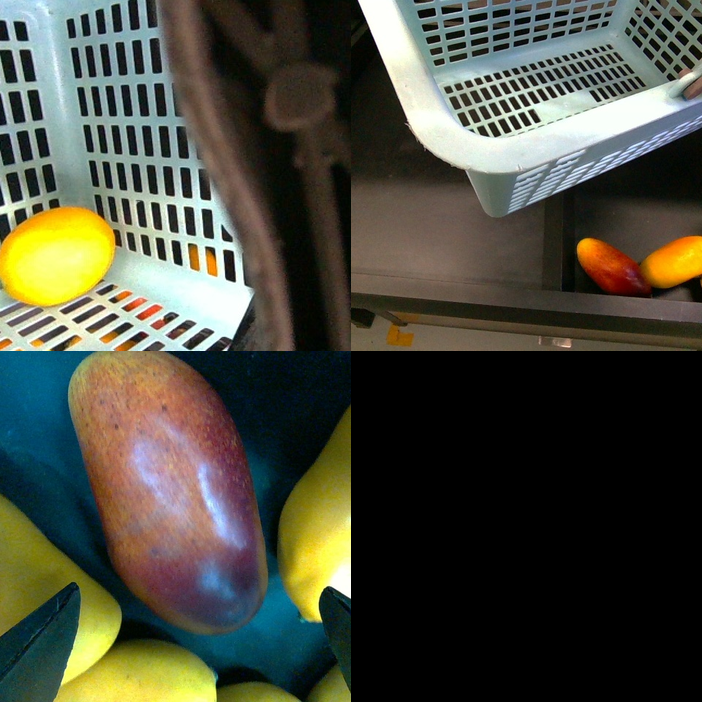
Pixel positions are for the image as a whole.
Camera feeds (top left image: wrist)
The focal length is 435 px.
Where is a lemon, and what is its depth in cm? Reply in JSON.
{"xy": [55, 254], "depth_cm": 29.1}
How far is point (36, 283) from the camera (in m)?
0.289
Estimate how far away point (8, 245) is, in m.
0.286
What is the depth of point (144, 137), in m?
0.291
